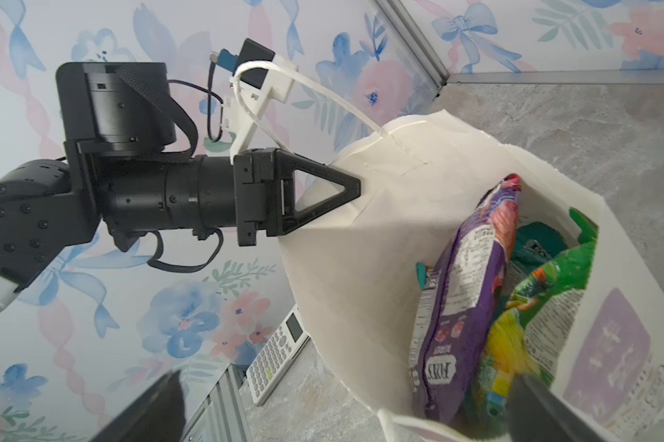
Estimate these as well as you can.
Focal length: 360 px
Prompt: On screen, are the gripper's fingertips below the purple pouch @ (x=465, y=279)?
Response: Yes

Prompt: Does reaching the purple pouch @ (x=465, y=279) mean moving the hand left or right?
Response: Right

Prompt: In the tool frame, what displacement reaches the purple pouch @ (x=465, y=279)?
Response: 8.0 cm right / 8.1 cm down / 14.2 cm forward

